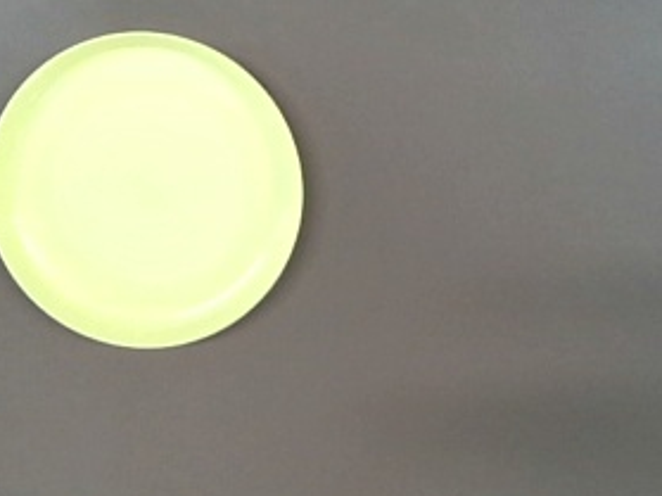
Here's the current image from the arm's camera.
| the surface at (511, 435) camera depth (cm) | 57.9 |
| the surface at (316, 240) camera depth (cm) | 55.3 |
| the surface at (656, 32) camera depth (cm) | 54.4 |
